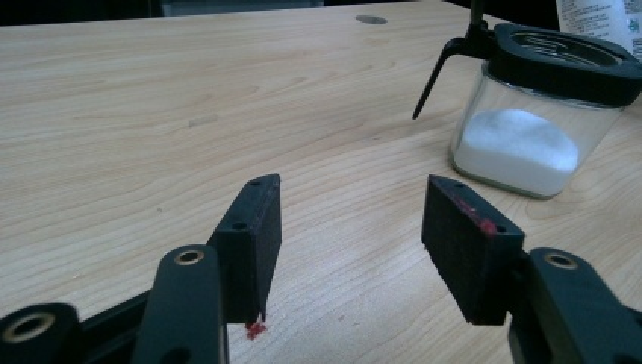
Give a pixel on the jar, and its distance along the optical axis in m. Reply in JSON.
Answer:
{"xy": [530, 129], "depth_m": 0.186}

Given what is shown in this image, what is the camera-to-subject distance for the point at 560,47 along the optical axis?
0.678 feet

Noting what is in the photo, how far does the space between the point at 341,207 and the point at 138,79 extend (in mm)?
224

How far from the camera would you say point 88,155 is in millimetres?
205

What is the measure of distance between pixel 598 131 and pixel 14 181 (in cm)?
32.4

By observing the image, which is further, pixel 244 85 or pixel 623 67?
pixel 244 85

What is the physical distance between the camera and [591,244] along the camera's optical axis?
7.20 inches

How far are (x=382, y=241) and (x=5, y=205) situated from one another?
0.197m

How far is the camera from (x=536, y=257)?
0.064 m

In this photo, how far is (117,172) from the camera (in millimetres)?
197

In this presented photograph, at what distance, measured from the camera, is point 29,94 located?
0.831 feet

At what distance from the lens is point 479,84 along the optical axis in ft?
0.642

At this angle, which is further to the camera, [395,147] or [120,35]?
[120,35]

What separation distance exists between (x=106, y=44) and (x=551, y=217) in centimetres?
42.5

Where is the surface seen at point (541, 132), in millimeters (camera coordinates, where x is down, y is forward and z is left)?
(-28, 185, -124)

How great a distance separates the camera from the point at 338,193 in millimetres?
198

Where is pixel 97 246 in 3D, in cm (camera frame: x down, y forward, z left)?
(3.1, 15.6, 10.7)

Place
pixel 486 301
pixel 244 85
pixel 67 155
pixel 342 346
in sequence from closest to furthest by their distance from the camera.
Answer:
pixel 486 301 → pixel 342 346 → pixel 67 155 → pixel 244 85
